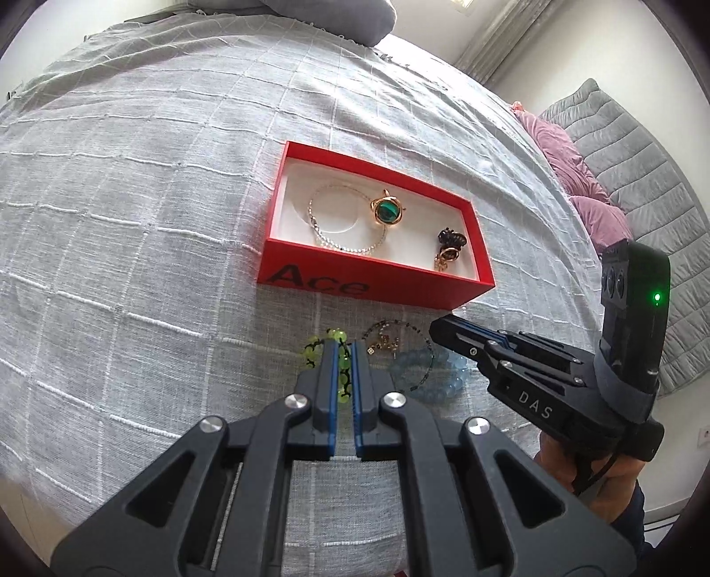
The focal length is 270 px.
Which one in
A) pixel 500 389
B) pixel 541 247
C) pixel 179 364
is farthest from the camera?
pixel 541 247

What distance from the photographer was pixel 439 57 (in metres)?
1.64

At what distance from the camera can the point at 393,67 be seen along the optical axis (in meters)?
0.56

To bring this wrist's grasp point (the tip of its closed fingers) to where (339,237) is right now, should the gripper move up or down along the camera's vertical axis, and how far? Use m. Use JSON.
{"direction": "up", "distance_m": 0.064}

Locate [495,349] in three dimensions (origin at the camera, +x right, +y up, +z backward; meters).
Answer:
(0.087, -0.040, -0.137)

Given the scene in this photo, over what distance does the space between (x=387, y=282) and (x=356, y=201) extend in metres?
0.07

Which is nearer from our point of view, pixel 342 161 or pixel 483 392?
pixel 342 161

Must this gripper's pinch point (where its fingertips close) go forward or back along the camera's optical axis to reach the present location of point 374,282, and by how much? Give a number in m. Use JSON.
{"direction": "forward", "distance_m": 0.057}

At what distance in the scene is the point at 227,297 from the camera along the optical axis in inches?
6.84

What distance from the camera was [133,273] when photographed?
0.15m

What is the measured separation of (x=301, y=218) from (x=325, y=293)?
2.33 inches

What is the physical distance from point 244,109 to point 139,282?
0.23 metres

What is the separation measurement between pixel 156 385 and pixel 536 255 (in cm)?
52.5

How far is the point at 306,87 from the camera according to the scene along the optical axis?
1.072ft

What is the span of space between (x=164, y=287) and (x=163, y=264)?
0.058ft

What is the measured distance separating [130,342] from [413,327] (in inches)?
8.48

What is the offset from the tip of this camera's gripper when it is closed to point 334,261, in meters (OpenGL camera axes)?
(-0.005, 0.046, -0.032)

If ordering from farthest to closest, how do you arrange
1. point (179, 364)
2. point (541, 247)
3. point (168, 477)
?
1. point (541, 247)
2. point (179, 364)
3. point (168, 477)

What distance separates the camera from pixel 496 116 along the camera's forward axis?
2.681 ft

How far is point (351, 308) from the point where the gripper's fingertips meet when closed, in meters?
0.08

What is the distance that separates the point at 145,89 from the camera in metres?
0.22

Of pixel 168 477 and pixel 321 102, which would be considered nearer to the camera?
pixel 168 477

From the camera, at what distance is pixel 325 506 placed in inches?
5.34

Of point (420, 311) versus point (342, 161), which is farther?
point (420, 311)

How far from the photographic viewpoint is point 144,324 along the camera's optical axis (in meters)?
0.14

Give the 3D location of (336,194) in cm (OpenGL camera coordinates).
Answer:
(-0.5, 6.4, -20.0)

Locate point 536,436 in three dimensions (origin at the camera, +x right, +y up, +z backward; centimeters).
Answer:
(23.0, -18.7, -22.5)
